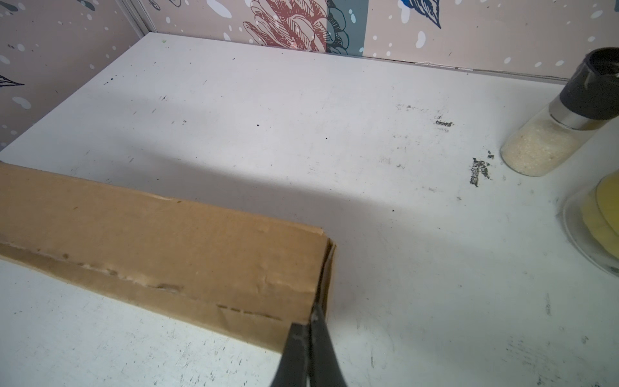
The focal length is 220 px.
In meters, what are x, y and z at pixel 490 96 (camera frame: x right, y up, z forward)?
(0.314, 0.151, 0.375)

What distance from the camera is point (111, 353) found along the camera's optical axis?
0.238 meters

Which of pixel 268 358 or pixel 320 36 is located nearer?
pixel 268 358

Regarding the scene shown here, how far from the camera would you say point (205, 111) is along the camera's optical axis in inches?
16.63

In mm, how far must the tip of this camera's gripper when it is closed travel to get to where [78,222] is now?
129

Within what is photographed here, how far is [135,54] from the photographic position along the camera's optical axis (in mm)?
558

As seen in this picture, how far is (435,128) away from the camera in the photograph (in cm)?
35.2

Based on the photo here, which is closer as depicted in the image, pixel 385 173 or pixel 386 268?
pixel 386 268

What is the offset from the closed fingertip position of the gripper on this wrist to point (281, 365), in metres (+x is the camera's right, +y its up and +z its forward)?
(-0.007, 0.003, -0.031)

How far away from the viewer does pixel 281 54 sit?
1.623 feet

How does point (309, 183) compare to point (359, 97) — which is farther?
point (359, 97)

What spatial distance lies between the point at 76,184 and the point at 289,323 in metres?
0.154

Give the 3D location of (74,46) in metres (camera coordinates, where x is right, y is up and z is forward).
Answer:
(-0.567, 0.327, 0.525)

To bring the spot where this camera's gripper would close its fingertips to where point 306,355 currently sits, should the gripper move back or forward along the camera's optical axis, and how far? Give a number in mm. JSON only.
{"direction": "back", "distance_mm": 26}

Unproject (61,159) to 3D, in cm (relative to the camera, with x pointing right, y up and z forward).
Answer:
(-44.8, 5.2, 39.3)

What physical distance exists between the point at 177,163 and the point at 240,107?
0.489 ft

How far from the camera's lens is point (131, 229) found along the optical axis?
11.0 cm

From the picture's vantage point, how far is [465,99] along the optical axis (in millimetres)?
378

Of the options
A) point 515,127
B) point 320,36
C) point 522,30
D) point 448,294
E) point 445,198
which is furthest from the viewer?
point 320,36

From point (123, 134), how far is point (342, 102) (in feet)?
1.366

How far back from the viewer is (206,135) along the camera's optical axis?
38.9cm

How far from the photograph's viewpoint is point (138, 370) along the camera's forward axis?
0.228 meters

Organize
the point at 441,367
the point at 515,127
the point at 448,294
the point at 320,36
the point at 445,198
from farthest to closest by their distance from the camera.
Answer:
the point at 320,36
the point at 515,127
the point at 445,198
the point at 448,294
the point at 441,367

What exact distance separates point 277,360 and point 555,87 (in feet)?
1.910

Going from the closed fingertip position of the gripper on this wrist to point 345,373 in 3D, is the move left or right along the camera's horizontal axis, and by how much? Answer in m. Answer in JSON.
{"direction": "right", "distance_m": 0.037}

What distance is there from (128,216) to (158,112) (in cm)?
41.0

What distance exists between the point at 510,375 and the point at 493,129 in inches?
12.02
